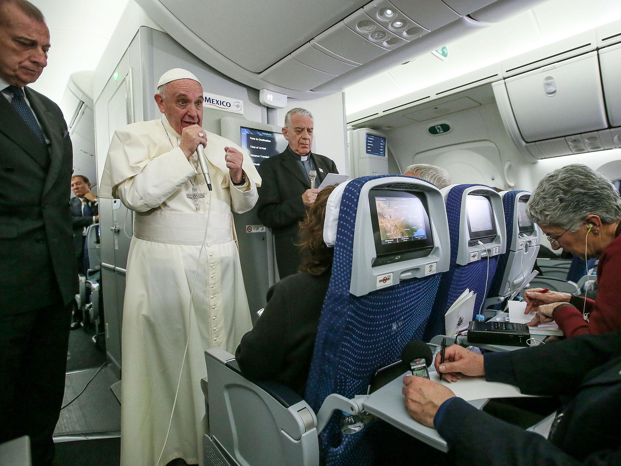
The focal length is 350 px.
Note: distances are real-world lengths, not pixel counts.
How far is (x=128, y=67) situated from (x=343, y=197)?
2626mm

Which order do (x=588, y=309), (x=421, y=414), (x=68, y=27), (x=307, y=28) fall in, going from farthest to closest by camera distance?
1. (x=68, y=27)
2. (x=307, y=28)
3. (x=588, y=309)
4. (x=421, y=414)

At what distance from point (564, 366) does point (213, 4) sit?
2.67 meters

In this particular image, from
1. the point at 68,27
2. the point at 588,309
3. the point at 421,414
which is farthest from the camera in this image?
the point at 68,27

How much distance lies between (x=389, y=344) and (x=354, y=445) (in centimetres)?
34

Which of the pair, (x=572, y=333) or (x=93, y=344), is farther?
(x=93, y=344)

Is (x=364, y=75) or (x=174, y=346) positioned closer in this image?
(x=174, y=346)

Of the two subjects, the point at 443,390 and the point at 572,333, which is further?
the point at 572,333

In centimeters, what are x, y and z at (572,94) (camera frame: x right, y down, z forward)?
(294, -155, 395)

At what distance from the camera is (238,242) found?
121 inches

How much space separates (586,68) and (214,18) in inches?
150

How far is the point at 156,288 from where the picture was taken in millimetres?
1894

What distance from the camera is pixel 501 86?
14.4 feet

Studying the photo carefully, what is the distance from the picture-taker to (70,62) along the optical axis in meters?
3.86

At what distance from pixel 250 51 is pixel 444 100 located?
3341mm

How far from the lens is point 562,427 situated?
0.86 m

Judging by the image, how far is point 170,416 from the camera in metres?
1.97

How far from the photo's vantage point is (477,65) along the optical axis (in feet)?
15.3

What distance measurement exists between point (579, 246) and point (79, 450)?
306 cm

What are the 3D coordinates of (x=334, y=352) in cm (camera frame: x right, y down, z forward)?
(7, 35, 104)

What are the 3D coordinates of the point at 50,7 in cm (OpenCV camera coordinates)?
(-215, -186, 291)

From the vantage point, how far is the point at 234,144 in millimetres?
2340

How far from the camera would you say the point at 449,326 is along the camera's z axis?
1.76 metres
